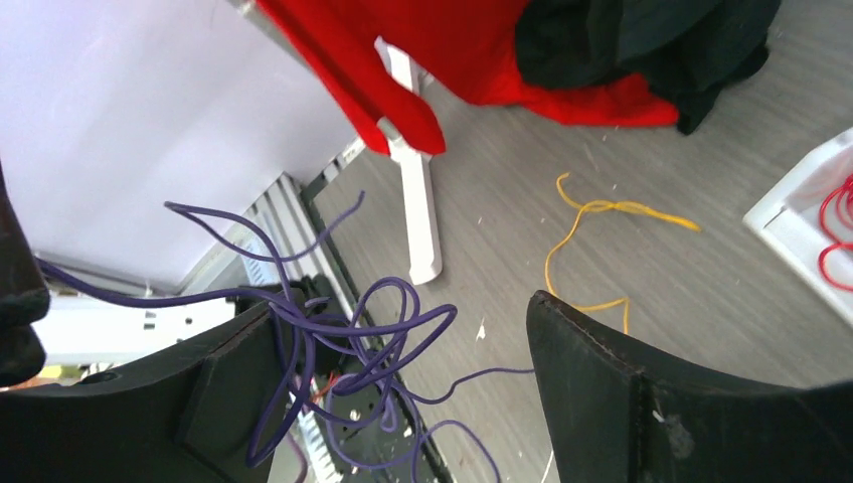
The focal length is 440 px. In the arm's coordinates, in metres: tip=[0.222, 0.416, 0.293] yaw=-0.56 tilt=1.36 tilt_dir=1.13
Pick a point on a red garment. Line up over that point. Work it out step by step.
Red garment: pixel (454, 34)
Going straight down, the gripper lands at: (582, 392)
Gap right in the image ≈ -0.037 m
Gap up in the image ≈ 0.309 m
Image right, in the arm's axes = (cos(yaw), sin(yaw)) = (cos(-0.56), sin(-0.56)) = (0.847, -0.531)
Image up, in the arm's axes = (-sin(yaw), cos(yaw)) = (0.531, 0.847)
Move = gap right * image right + gap up * image up = -0.037 * (0.847, -0.531) + 0.309 * (0.531, 0.847) = (0.133, 0.281) m
Target = tip + move = (0.222, 0.416) + (0.133, 0.281) = (0.355, 0.697) m
Distance to move = sqrt(0.133^2 + 0.281^2) = 0.311 m
Lined up already (within 0.02 m)? 0.311 >= 0.02, so no
